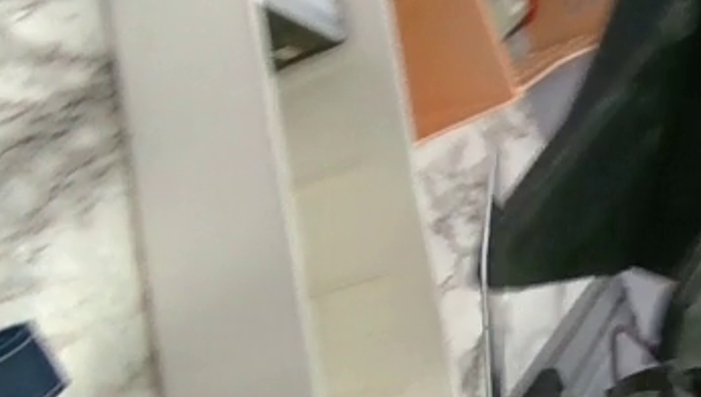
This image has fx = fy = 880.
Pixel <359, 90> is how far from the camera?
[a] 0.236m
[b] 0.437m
[b]
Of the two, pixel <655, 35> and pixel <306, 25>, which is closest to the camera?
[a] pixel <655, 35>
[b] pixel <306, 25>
[a]
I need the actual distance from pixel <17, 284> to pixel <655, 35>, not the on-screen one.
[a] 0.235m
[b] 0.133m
[a]
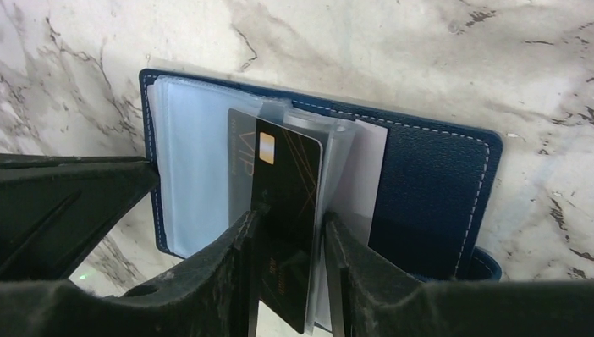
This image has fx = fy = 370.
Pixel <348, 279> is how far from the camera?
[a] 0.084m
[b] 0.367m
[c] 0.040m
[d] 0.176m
[a]
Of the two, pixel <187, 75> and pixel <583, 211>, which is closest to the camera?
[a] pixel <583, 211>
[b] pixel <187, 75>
[a]
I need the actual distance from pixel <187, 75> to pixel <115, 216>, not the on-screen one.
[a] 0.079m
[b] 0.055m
[a]
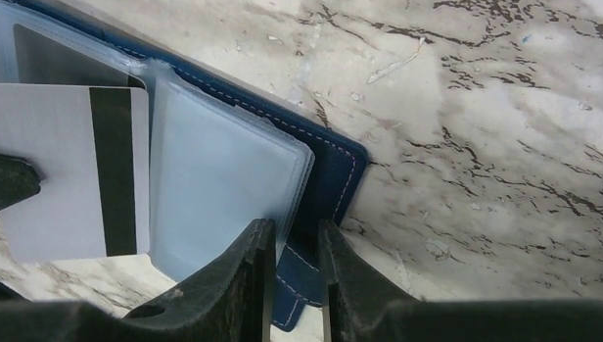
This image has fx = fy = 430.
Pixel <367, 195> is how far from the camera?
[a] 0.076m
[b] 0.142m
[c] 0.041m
[b]
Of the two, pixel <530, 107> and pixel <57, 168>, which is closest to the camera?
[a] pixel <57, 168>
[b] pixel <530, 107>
[b]
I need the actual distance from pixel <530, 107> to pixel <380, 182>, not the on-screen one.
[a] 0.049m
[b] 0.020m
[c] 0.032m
[a]
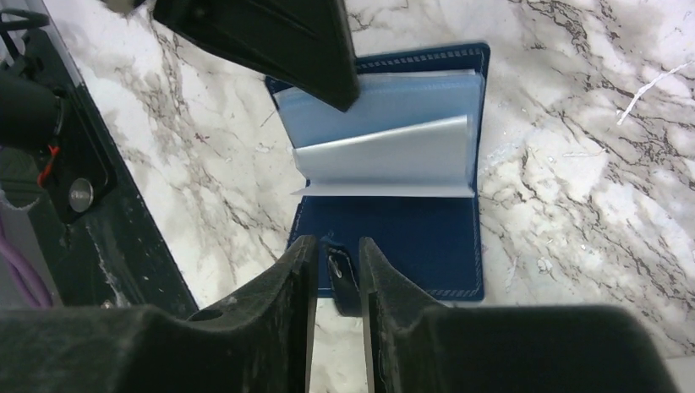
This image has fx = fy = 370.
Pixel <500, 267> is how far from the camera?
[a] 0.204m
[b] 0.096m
[a]
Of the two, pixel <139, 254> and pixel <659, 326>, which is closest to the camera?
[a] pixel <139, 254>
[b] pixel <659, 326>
[b]
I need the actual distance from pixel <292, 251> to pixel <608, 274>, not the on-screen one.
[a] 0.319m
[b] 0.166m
[b]
